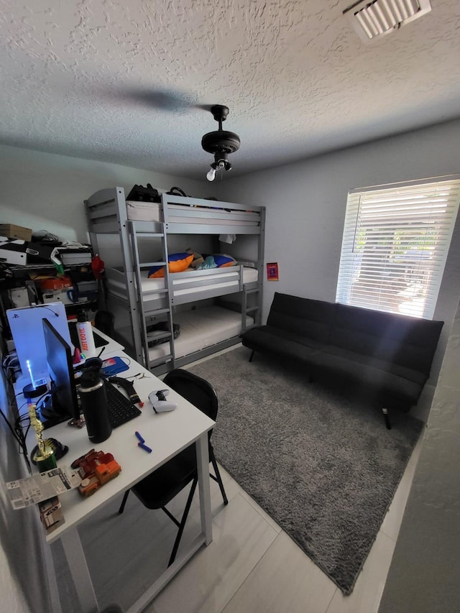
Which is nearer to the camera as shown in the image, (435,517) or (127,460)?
(435,517)

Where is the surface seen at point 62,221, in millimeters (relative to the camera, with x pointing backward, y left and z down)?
(-2633, 1912, -966)

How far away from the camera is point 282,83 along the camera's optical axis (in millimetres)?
1334

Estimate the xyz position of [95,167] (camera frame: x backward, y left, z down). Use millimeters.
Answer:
(-2744, 1591, -1655)

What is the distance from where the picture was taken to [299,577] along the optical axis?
1.12 meters

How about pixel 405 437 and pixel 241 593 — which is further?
pixel 405 437

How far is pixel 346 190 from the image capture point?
2.51m

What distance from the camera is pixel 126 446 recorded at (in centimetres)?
95

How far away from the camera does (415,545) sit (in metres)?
0.49

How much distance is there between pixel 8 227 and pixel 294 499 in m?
3.17

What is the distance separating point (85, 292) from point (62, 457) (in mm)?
2058

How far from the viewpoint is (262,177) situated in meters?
3.24

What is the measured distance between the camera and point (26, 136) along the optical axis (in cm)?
204

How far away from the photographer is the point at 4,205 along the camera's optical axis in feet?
7.52

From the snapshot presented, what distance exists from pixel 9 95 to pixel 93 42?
82cm

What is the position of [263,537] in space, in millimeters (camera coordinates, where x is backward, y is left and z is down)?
(-1276, -185, 1274)

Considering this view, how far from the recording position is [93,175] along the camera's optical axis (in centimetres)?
274

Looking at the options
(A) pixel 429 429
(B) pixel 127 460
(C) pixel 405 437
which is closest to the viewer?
(A) pixel 429 429

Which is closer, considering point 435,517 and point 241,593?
point 435,517

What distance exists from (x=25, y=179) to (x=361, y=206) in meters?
3.48

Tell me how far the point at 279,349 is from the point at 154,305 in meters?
1.47

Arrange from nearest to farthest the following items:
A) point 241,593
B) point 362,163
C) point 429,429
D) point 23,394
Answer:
point 429,429
point 241,593
point 23,394
point 362,163

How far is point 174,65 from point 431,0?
1.09 meters
